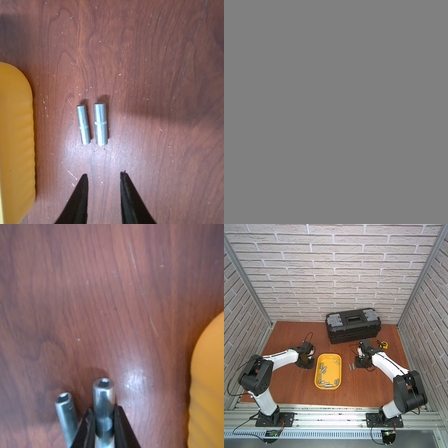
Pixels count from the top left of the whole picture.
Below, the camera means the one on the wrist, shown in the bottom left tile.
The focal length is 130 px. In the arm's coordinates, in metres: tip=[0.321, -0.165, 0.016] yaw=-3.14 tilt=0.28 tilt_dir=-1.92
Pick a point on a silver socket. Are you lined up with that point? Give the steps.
Silver socket: pixel (103, 393)
Going straight down, the gripper lands at: (106, 408)
Error right in the picture ≈ -0.002 m
Error up in the picture ≈ 0.019 m
Picture right, in the arm's axes = (cos(yaw), sin(yaw)) = (cos(-3.14), sin(-3.14)) = (-1.000, -0.002)
Picture up, in the arm's axes = (-sin(yaw), cos(yaw)) = (0.002, -1.000)
Move = error right * picture right + error up * picture up = -0.002 * (-1.000, -0.002) + 0.019 * (0.002, -1.000) = (0.002, -0.019) m
New position = tip + move = (0.321, -0.165) + (0.002, -0.019) = (0.323, -0.184) m
Length of the move = sqrt(0.002^2 + (-0.019)^2) = 0.019 m
Lined up (within 0.02 m)? 0.019 < 0.02, so yes
